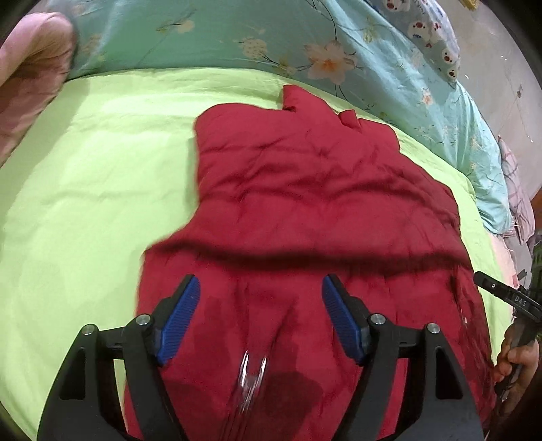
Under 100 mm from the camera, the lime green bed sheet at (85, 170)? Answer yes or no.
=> No.
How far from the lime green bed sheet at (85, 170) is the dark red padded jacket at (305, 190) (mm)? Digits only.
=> 262
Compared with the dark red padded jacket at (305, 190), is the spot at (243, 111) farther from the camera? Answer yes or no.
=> Yes.
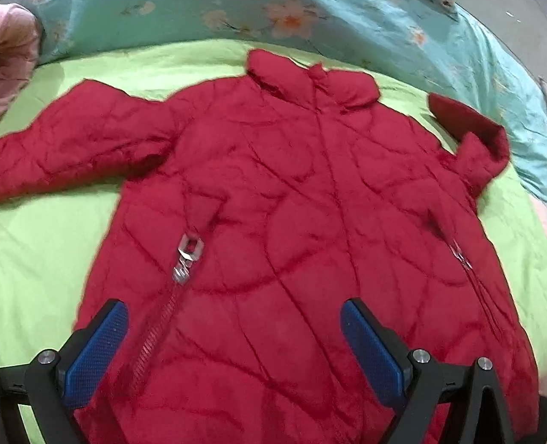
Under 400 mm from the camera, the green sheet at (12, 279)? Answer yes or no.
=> Yes.
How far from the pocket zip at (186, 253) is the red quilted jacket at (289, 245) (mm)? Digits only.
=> 94
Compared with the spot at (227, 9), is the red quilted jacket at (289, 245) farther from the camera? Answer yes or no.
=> No.
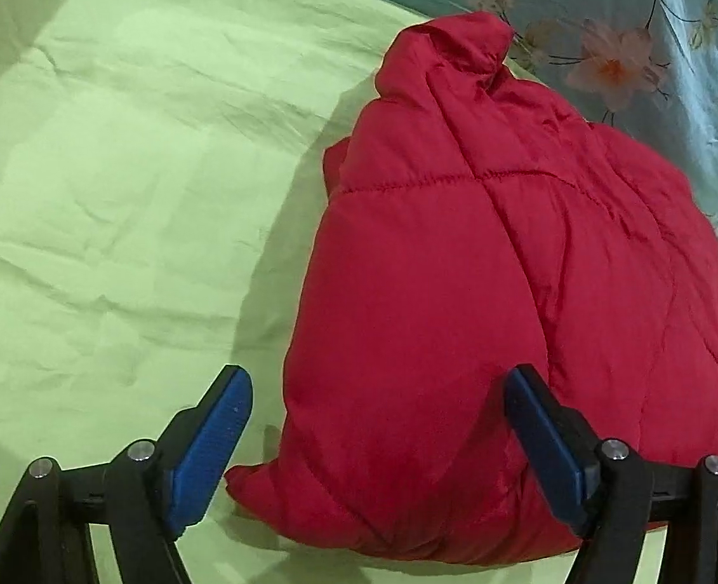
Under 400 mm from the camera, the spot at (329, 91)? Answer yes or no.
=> Yes.
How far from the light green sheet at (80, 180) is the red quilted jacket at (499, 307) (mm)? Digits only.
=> 191
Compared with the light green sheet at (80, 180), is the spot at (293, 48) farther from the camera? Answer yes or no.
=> Yes.
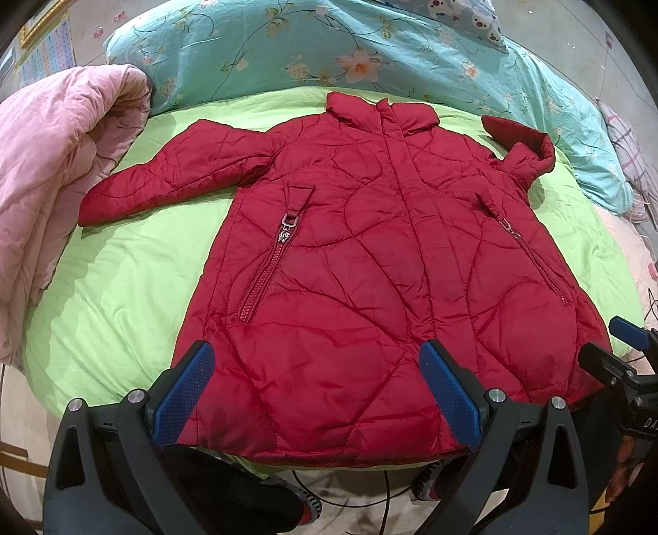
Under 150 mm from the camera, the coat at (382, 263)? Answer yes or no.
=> No.
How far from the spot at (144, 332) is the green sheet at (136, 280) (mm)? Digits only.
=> 88
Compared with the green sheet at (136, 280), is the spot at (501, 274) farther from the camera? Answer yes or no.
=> No.
